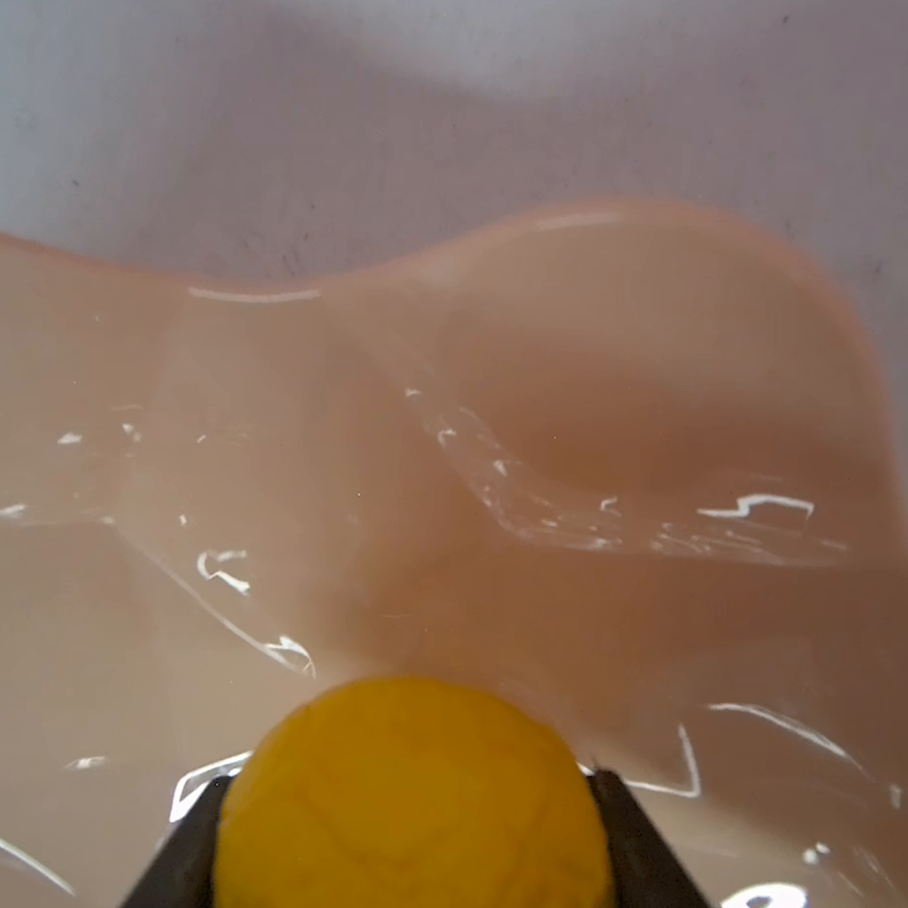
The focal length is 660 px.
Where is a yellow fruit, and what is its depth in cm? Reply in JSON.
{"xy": [415, 892], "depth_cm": 7.0}
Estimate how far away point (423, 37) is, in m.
0.122
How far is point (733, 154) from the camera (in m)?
0.119
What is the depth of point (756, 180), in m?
0.119
